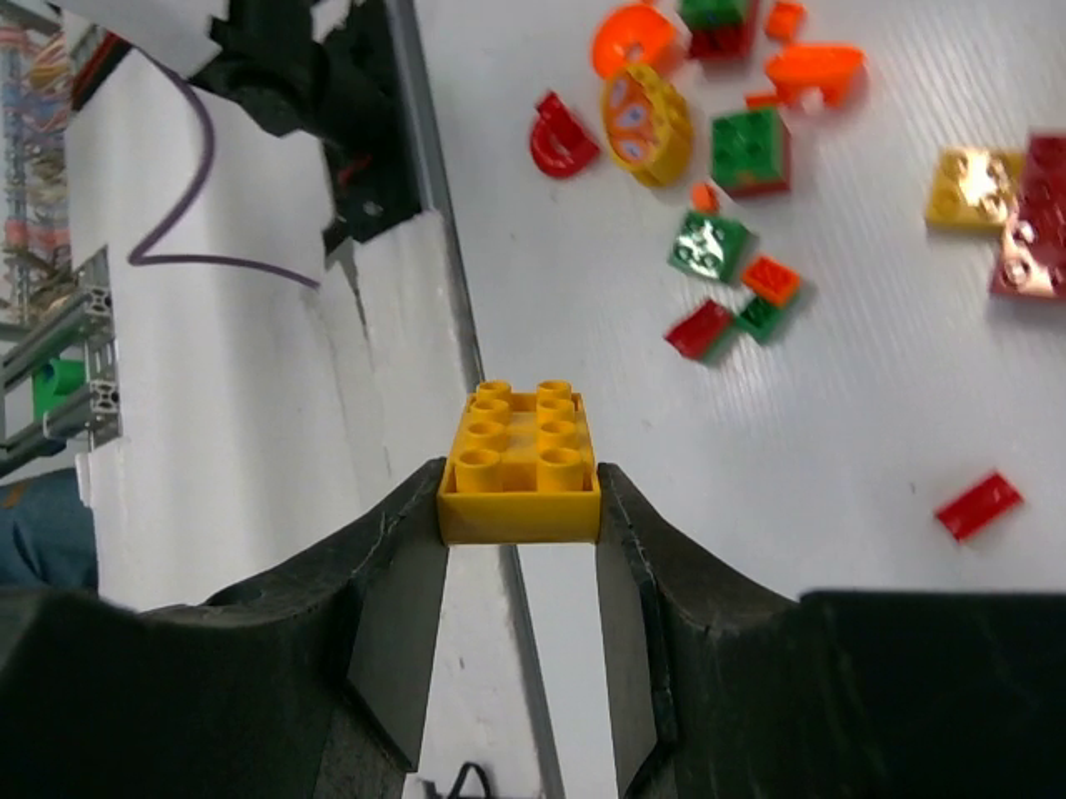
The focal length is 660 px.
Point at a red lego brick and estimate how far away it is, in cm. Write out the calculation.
Position in the image: (993, 495)
Edge pixels: (947, 529), (1010, 486)
Span in the image = sqrt((1010 - 947)**2 + (529 - 486)**2) = 76 px
Physical span ~ 3.3 cm
Distance = focal length * physical span / span in the image = 660 * 3.3 / 76 = 28.7 cm
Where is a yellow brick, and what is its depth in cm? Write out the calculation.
Position in the image: (517, 456)
Edge pixels: (447, 462), (593, 462)
Span in the image = 593 - 447 = 146 px
Physical span ~ 3.1 cm
Distance = focal length * physical span / span in the image = 660 * 3.1 / 146 = 14.0 cm
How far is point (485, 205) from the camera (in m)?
0.462
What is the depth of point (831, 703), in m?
0.031
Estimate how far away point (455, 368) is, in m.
0.462
